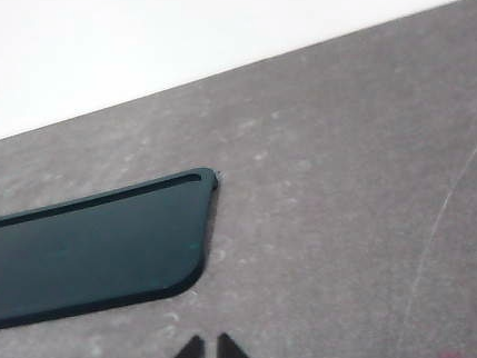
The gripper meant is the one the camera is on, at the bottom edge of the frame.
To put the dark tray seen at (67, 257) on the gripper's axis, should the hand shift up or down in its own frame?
down
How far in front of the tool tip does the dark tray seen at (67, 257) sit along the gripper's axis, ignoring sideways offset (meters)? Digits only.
0.278
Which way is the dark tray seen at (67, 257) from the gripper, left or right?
left
